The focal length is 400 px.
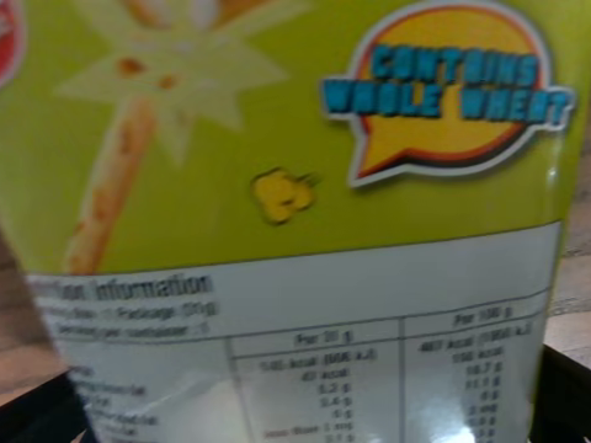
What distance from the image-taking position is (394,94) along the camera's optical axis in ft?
0.14

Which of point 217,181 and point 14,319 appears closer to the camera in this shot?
point 217,181

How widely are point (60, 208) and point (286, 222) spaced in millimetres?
26

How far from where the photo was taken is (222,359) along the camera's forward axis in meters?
0.05

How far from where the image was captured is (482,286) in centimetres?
5.1

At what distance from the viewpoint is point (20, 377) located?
0.345 feet

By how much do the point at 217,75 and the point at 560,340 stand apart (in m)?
0.10

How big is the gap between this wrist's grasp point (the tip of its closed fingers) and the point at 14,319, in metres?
0.07

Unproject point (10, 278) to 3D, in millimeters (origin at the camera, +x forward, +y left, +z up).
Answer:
(93, 62, -13)

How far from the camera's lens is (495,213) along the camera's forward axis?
0.05 meters

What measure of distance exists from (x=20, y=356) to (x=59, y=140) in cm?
8.1

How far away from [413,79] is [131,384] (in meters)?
0.05

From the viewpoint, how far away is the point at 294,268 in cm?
5.0

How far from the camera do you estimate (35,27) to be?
4.3 centimetres

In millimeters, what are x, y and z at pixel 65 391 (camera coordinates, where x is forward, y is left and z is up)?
(71, 39, -29)

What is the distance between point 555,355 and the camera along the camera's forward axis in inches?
3.19

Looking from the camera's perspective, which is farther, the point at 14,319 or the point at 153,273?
the point at 14,319

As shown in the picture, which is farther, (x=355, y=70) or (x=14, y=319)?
(x=14, y=319)

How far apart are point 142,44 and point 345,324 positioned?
0.04m

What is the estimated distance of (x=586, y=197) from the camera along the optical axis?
0.08 meters

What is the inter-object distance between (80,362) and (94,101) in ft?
0.12

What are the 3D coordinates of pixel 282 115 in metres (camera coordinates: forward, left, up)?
(0.044, 0.001, 0.012)

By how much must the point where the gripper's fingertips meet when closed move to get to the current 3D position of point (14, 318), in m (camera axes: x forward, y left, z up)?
(0.002, 0.072, 0.012)

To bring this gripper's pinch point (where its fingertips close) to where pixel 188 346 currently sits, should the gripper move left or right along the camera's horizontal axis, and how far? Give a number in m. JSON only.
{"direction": "left", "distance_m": 0.021}
